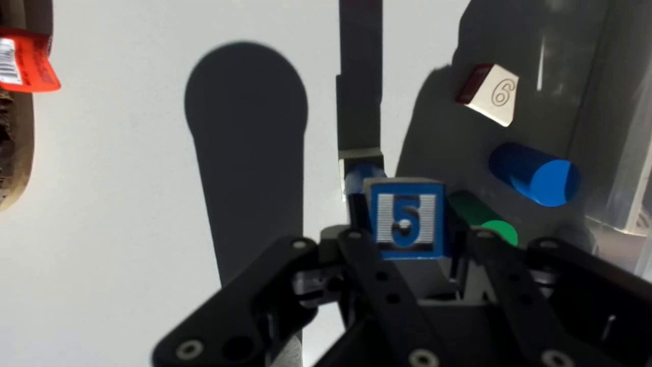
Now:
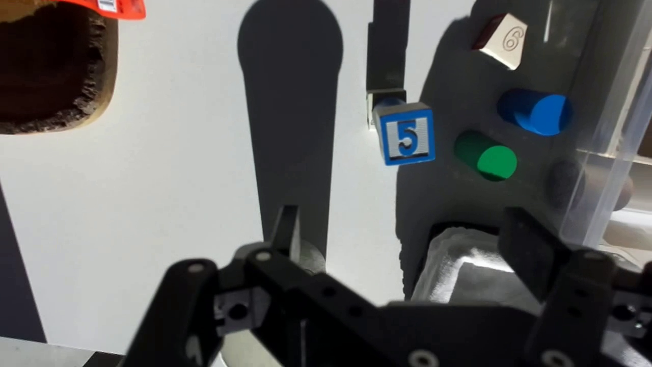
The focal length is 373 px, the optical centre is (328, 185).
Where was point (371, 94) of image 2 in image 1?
[342, 158]
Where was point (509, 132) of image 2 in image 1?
[504, 191]
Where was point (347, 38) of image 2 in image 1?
[311, 94]
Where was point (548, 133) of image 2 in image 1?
[553, 204]
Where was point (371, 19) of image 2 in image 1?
[338, 71]
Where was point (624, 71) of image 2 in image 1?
[639, 131]
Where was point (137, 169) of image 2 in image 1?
[75, 251]
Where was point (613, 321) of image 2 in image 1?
on the gripper
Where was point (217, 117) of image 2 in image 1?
[166, 188]
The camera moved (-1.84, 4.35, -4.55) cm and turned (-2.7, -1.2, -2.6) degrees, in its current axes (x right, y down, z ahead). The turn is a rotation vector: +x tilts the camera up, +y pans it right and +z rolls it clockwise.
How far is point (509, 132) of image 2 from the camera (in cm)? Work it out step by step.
Match in image 1: (504, 191)
Lens distortion: small
Without the rotation = (504, 191) rotated by (2.7, 1.2, 2.6) degrees = (514, 182)
Disparity in y = 182 - 132 = 50 px
Pixels from centre = 182 - 185 = -3 px
Depth = (focal length * move down - pixels from centre * move ahead) / disparity = (373 * 4.35 - (-3) * (-4.55)) / 50 = (1622.55 - 13.65) / 50 = 1608.9 / 50 = 32.2 cm
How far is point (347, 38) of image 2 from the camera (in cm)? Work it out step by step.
Match in image 1: (311, 94)
Lens distortion: small
Without the rotation = (311, 94) rotated by (2.7, 1.2, 2.6) degrees = (323, 75)
Disparity in y = 75 - 38 = 37 px
Pixels from centre = 75 - 185 = -110 px
Depth = (focal length * move down - pixels from centre * move ahead) / disparity = (373 * 4.35 - (-110) * (-4.55)) / 37 = (1622.55 - 500.5) / 37 = 1122.05 / 37 = 30.3 cm
